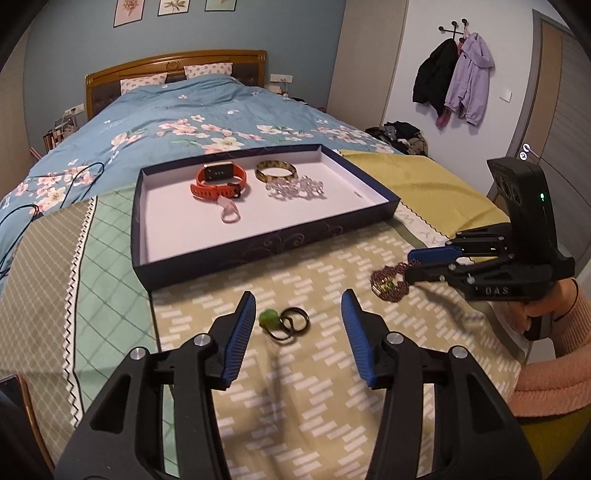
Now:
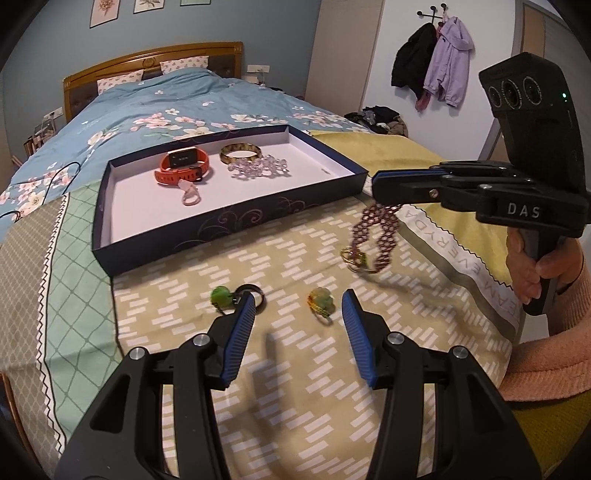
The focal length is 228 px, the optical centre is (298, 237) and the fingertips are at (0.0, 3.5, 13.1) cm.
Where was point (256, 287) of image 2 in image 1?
[301, 310]
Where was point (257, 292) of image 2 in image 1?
[301, 315]
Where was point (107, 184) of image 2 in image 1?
[140, 193]
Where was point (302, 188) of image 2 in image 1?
[342, 215]
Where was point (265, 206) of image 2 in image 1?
[307, 230]
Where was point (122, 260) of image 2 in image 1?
[164, 276]
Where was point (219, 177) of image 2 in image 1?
[256, 195]
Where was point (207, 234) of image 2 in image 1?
[252, 256]
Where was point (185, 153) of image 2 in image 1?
[222, 167]
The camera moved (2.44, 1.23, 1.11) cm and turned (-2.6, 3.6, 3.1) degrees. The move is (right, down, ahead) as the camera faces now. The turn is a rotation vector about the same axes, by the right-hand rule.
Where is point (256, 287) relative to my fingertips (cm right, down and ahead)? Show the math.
Same point in image 1: (301, 310)
Lens distortion: small
Without the rotation = (301, 310) rotated by (2.6, -3.6, -3.1) degrees = (290, 299)
Shift in x = 290 - 256 = 34 px
Pixels from centre = 290 - 298 = -8 px
Depth = (focal length × move right - pixels from centre × move ahead) / shift = (228 × 2.44 - (-8) × 1.11) / 34 = (556.32 - (-8.88)) / 34 = 565.2 / 34 = 16.6 cm
Right of the camera ≈ -3.1 cm
Down from the camera ≈ 3.8 cm
Offset = (right, down, depth) - fingertips = (-3.1, 3.8, 16.6) - (0.0, 3.5, 13.1) = (-3.1, 0.3, 3.5) cm
Would the fingertips close on that exact spot? no
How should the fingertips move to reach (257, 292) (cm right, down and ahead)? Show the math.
Same point in image 1: (301, 315)
Lens distortion: small
Without the rotation = (301, 315) rotated by (2.6, -3.6, -3.1) degrees = (291, 304)
Shift in x = 291 - 257 = 34 px
Pixels from centre = 291 - 298 = -7 px
Depth = (focal length × move right - pixels from centre × move ahead) / shift = (228 × 2.44 - (-7) × 1.11) / 34 = (556.32 - (-7.77)) / 34 = 564.09 / 34 = 16.6 cm
Right of the camera = (x - centre x) × depth / focal length = (257 - 298) × 16.6 / 228 = -3.0 cm
Down from the camera = (y - centre y) × depth / focal length = (292 - 237) × 16.6 / 228 = 4.0 cm
Offset = (right, down, depth) - fingertips = (-3.0, 4.0, 16.6) - (0.0, 3.5, 13.1) = (-3.0, 0.5, 3.5) cm
Would the fingertips close on that exact spot? no
